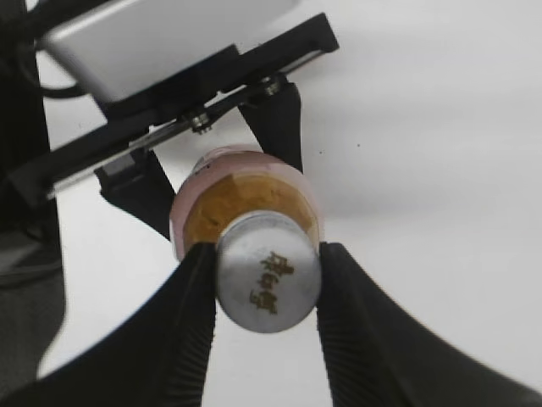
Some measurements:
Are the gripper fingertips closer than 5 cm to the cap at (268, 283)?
yes
